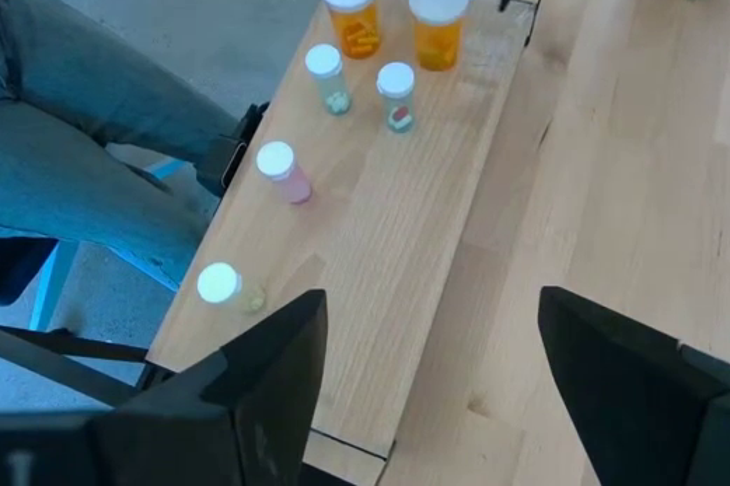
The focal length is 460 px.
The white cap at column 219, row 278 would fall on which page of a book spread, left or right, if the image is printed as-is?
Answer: left
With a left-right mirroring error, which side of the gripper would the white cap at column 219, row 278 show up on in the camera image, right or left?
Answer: right
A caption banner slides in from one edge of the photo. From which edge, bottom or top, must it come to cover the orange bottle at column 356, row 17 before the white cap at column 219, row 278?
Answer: top
